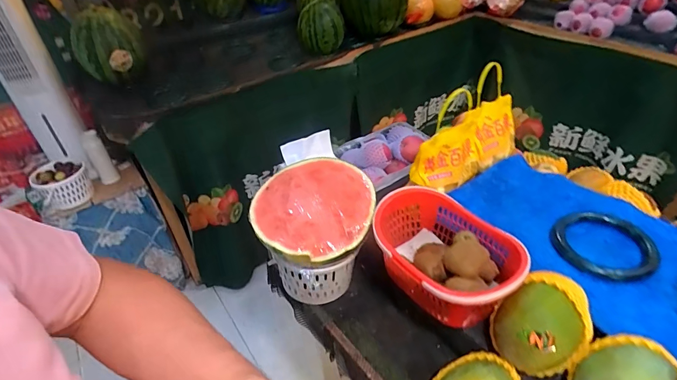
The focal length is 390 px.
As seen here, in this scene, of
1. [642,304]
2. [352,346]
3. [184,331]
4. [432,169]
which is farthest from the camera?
[432,169]

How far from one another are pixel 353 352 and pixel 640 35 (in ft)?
6.06

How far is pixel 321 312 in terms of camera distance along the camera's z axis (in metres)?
0.78

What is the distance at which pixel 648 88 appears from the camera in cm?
163.1

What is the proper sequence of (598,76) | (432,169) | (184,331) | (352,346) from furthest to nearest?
(598,76) > (432,169) > (352,346) > (184,331)

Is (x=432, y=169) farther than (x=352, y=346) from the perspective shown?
Yes

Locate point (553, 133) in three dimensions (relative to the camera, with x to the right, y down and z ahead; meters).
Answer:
(1.097, -0.290, 1.966)

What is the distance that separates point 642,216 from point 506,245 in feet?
0.95

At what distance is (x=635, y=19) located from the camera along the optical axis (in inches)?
66.58

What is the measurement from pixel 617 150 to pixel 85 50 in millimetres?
2231

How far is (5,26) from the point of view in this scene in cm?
118.2

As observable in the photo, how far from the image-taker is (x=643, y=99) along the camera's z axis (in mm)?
1657

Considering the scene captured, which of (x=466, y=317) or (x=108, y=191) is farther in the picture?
(x=108, y=191)

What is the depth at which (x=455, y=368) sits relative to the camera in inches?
23.85

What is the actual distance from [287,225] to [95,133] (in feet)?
4.08

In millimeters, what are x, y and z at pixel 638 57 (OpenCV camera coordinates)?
(1259, -555, 1619)

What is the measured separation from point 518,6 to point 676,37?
2.334ft

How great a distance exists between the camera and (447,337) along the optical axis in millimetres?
722

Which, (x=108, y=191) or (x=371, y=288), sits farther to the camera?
(x=108, y=191)

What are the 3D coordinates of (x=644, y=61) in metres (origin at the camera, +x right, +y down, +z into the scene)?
(1.275, -0.538, 1.609)

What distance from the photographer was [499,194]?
2.591ft

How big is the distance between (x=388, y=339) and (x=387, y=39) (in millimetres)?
1590

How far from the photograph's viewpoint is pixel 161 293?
383 millimetres
